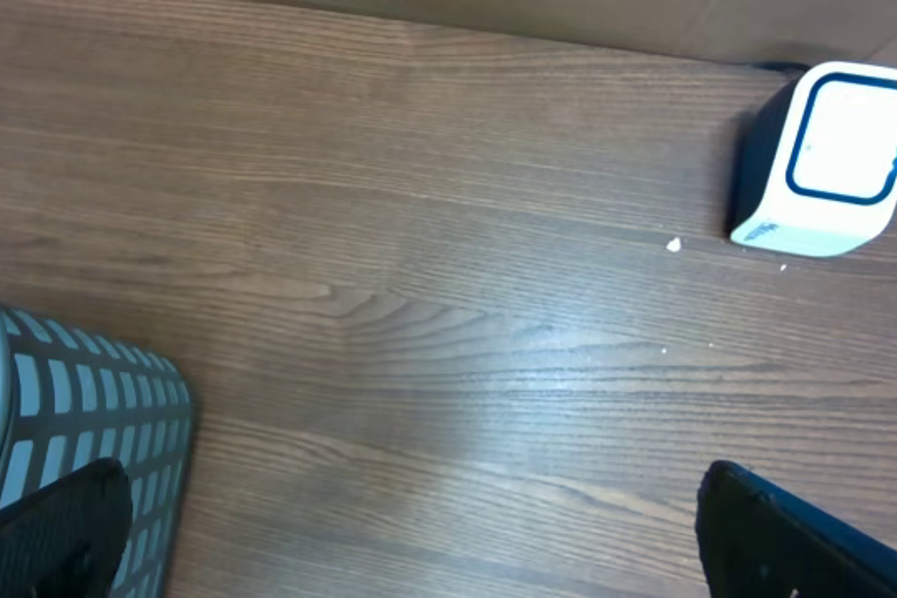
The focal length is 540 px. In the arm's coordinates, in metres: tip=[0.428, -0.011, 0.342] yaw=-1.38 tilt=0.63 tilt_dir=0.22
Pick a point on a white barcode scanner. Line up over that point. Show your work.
White barcode scanner: at (829, 143)
Spot straight below the gripper: (413, 415)
Offset right in the image ≈ 0.293 m
Offset up in the image ≈ 0.195 m
Image right, in the arm's axes = (cos(yaw), sin(yaw)) = (cos(-1.38), sin(-1.38)) = (0.190, -0.982)
Image up, in the arm's axes = (-sin(yaw), cos(yaw)) = (0.982, 0.190)
Move = offset right · image right + offset up · image up = 0.293 · (0.190, -0.982) + 0.195 · (0.982, 0.190) = (0.247, -0.251) m
Target = tip + move = (0.428, -0.011) + (0.247, -0.251) = (0.675, -0.262) m
Length of the move = √(0.247² + (-0.251)²) = 0.352 m
Lined up to begin with (within 0.02 m)? 0.352 ≥ 0.02, so no
